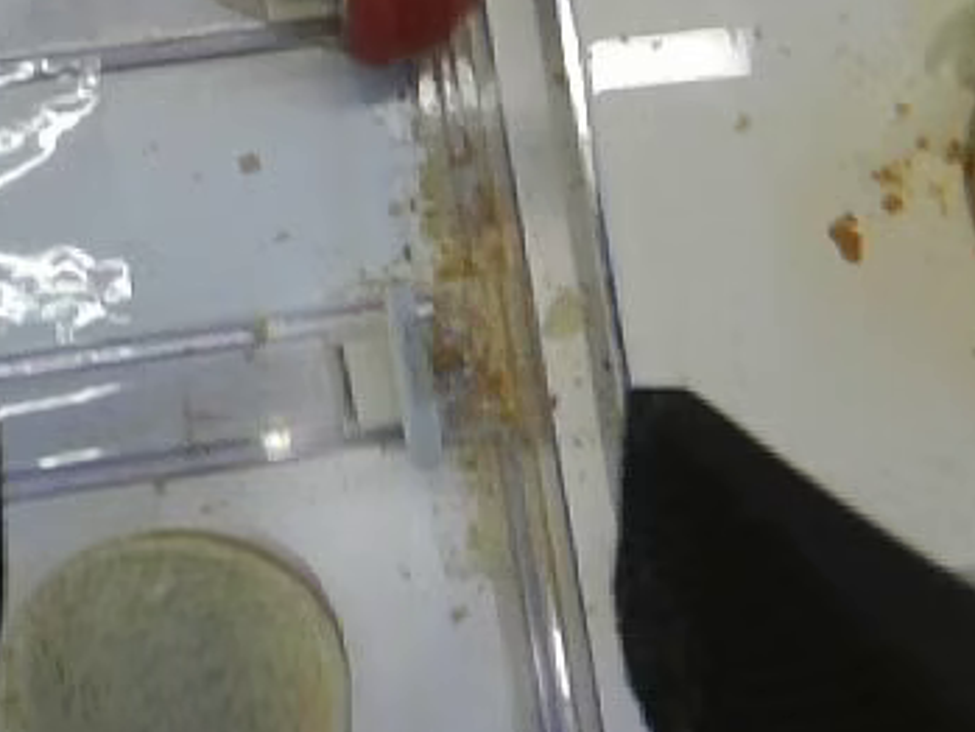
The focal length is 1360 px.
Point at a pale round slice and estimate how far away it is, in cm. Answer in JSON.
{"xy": [166, 716], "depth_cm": 31.9}
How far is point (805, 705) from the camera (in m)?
0.082
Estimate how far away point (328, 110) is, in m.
0.353
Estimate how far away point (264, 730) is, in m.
0.320
